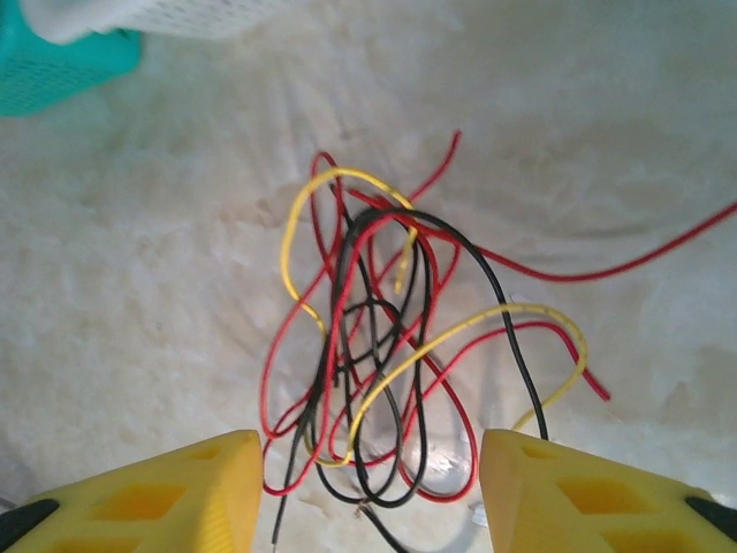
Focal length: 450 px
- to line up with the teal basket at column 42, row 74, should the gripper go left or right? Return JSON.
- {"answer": "left"}
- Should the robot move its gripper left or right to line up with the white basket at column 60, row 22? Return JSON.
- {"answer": "left"}
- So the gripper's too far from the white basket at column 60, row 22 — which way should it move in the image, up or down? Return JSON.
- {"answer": "up"}
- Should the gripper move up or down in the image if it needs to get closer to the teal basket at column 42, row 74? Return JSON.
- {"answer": "up"}
